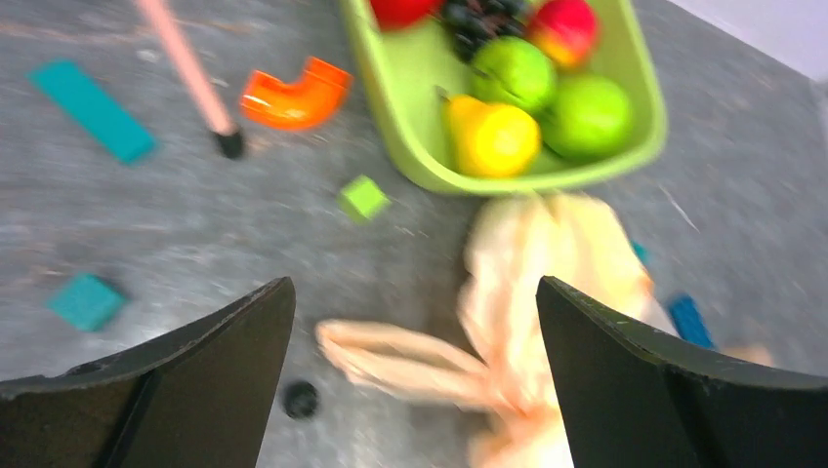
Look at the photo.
Query: The spot occupied by the plastic bag @ (556, 236) is where the green tub @ (409, 63) needs to end up; what move in the camera's left/right, up/down and forward/back directions gets it there? Give it in inches. Count right and up and forward as positive.
Result: [+4.4, -6.2, -2.6]
Query: To reach the green block @ (363, 200) in this image, which way should the green tub @ (409, 63) go vertically?
Result: down
Query: To line the gripper up with the green block @ (363, 200) along the image's horizontal axis, should it move left or right?
Result: left
Query: Does a forward translation of 10 in carry the gripper's fingertips past the point level with the green block @ (363, 200)? Reply YES or NO.
Result: YES
